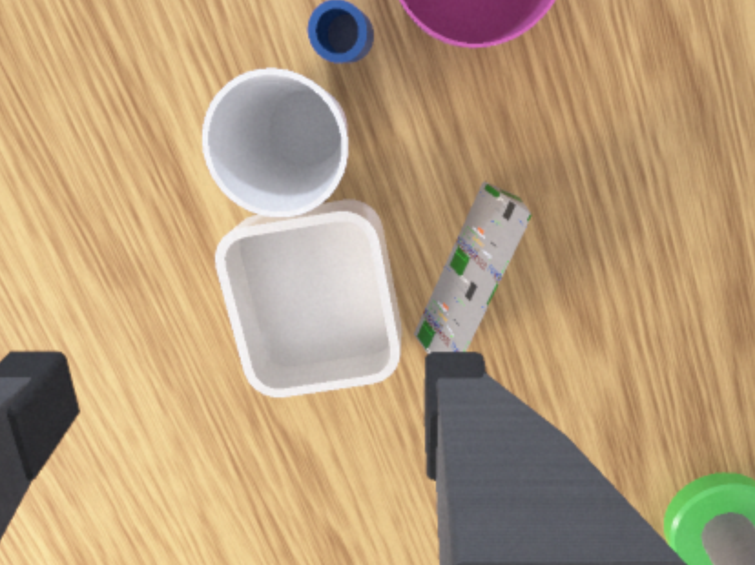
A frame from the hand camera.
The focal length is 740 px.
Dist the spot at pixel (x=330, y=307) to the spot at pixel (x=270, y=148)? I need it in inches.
5
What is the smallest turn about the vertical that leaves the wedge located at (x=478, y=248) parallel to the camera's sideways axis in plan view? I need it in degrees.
68
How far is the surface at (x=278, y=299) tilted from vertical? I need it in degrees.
90
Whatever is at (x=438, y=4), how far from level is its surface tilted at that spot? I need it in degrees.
0
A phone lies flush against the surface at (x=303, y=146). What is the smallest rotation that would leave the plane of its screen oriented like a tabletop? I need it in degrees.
0
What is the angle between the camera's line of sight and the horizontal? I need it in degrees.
73
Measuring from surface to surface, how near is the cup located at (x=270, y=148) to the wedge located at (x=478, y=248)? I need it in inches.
4
